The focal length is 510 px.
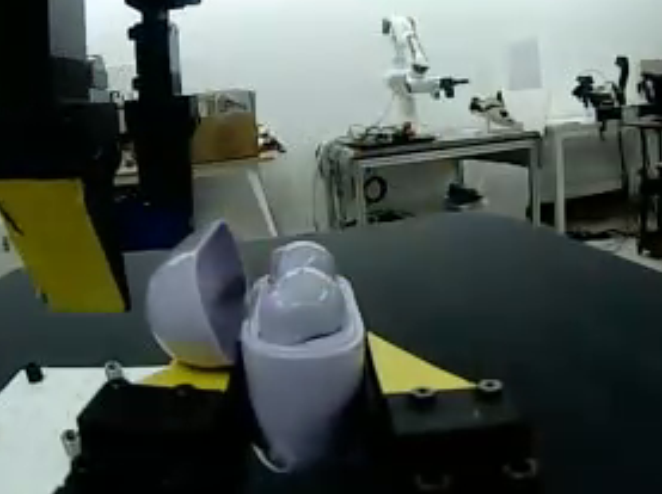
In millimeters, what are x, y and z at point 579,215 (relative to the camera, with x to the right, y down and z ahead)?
(1769, -158, 3295)

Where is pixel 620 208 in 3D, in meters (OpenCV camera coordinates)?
(2.121, -0.192, 3.275)

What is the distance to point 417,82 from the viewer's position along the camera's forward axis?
2563 mm

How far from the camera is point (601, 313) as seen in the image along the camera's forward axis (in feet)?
1.10

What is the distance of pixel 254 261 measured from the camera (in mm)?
589

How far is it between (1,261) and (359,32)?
238.5 cm

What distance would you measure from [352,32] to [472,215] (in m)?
2.53

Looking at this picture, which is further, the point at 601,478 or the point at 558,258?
the point at 558,258

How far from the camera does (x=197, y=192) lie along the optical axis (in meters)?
2.92

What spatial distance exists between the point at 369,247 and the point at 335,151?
6.306ft

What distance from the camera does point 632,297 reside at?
1.148ft

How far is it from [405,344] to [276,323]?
0.877 ft

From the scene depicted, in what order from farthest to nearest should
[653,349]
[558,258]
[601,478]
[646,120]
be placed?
1. [646,120]
2. [558,258]
3. [653,349]
4. [601,478]

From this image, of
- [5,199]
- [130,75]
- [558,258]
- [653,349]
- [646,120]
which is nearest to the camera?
[5,199]

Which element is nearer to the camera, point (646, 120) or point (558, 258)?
point (558, 258)

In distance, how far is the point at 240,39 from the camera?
9.312ft

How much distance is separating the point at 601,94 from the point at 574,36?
709mm

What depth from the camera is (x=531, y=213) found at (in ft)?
8.79

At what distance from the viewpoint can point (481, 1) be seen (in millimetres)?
2912

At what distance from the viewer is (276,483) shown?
216 millimetres

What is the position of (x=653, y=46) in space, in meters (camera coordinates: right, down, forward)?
(2.514, -1.403, 3.073)

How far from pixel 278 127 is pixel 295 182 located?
0.35m

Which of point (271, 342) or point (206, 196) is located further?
point (206, 196)
